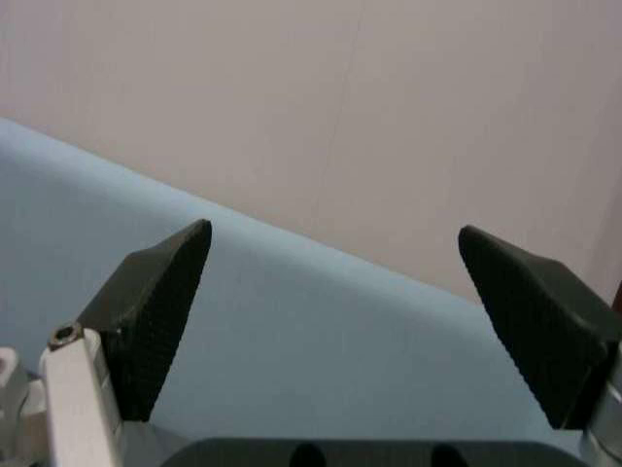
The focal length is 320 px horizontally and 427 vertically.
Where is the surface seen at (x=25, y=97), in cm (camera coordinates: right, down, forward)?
(-64.7, -23.6, 71.9)

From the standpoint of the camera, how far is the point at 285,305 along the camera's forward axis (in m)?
0.674

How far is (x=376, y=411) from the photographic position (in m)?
0.701

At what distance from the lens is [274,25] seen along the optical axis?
0.704m

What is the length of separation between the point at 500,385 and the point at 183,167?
2.675ft

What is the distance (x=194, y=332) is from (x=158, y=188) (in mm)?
243

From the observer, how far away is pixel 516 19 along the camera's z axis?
27.21 inches

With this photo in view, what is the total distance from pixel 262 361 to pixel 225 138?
1.295ft

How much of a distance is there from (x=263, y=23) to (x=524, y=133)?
63.1cm

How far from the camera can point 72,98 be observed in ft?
2.372

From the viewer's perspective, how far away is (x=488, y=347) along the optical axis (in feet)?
2.221

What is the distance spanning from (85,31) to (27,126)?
0.722 feet

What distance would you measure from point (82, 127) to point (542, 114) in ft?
3.525

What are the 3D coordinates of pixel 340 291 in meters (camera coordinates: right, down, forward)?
(0.070, 0.090, 0.675)

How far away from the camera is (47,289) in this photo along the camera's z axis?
664mm

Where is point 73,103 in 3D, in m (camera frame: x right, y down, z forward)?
(-0.543, -0.228, 0.725)

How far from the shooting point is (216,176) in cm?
76.6

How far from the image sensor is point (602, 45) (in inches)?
27.46
